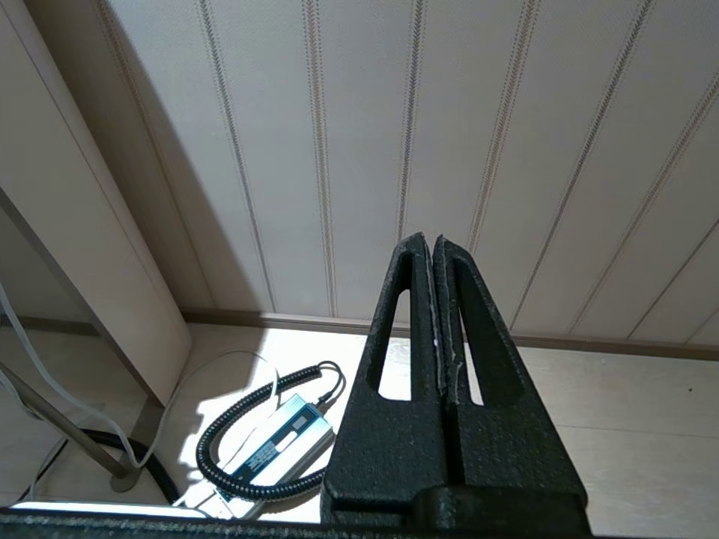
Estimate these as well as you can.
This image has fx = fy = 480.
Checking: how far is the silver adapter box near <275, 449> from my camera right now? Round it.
The depth is 64 cm.
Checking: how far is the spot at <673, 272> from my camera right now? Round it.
The depth is 59 cm.
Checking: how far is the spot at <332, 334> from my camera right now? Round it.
The depth is 80 cm.
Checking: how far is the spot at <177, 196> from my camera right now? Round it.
The depth is 63 cm.
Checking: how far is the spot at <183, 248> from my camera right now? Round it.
The depth is 71 cm.
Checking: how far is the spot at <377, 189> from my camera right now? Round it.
The depth is 56 cm.
